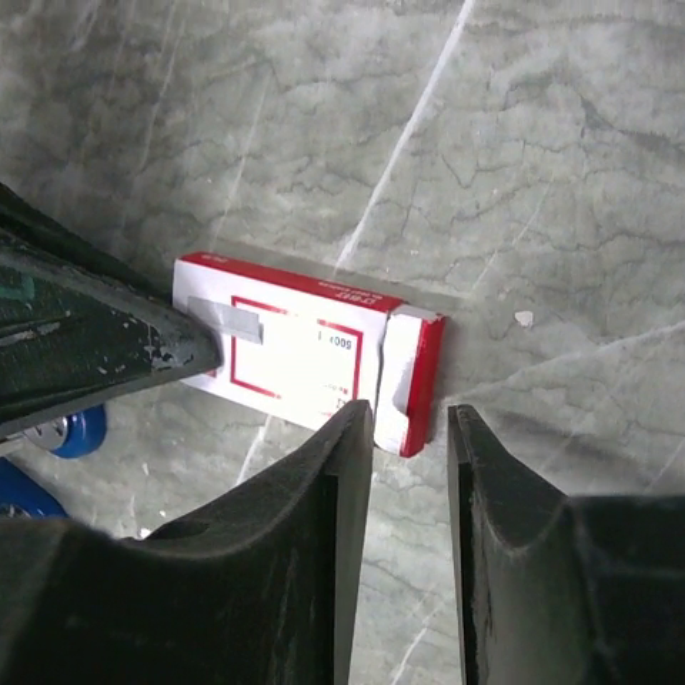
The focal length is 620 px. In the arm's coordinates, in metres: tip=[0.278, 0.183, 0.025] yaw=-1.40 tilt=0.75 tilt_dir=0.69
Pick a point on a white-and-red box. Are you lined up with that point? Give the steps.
White-and-red box: pixel (310, 331)
Going straight down, the gripper lands at: (423, 407)
Offset right in the image ~ -0.033 m
Offset up in the image ~ 0.017 m
Image right, in the arm's axes = (cos(yaw), sin(yaw)) = (cos(-1.40), sin(-1.40)) = (0.170, -0.985)
Image up, in the arm's axes = (-sin(yaw), cos(yaw)) = (0.985, 0.170)
Move = offset right * image right + offset up * image up = -0.033 * (0.170, -0.985) + 0.017 * (0.985, 0.170) = (0.011, 0.035) m
Target = tip + move = (0.278, 0.183) + (0.011, 0.035) = (0.289, 0.218) m
Length of the move = sqrt(0.011**2 + 0.035**2) = 0.037 m
Lined up (within 0.02 m)? 0.037 >= 0.02, so no
